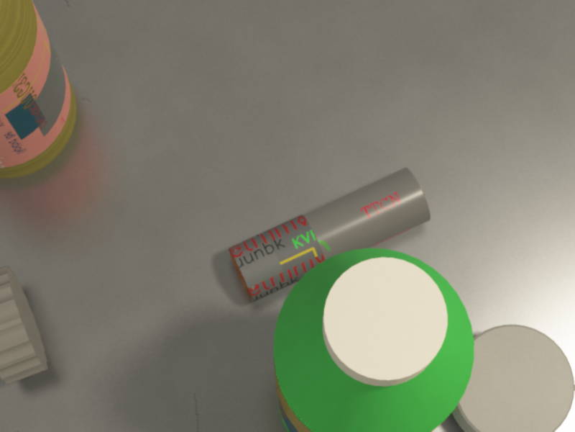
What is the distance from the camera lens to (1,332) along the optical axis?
46.2 cm

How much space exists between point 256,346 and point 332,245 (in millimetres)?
46

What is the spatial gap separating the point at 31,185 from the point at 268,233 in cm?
9.2

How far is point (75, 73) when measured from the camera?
0.521m

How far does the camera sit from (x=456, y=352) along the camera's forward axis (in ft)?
1.221

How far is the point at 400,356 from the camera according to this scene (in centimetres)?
33.6

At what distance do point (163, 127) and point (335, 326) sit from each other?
0.645ft

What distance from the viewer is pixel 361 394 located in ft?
1.176

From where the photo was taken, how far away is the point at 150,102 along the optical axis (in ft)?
1.702

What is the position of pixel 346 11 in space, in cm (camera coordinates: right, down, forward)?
(2.2, -7.7, 52.7)

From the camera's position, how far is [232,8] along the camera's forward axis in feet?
1.730

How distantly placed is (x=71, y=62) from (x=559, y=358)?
0.683ft

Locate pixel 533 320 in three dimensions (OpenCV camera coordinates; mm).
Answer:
(88, 37, 500)

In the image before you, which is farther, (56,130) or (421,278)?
(56,130)

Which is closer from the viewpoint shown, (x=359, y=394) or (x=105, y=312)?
(x=359, y=394)

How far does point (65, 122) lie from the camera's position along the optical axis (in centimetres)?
50.2

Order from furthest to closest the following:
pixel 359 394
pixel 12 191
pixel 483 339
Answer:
pixel 12 191 → pixel 483 339 → pixel 359 394

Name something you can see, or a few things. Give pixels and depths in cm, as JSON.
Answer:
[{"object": "battery", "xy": [330, 232], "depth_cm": 48.6}]
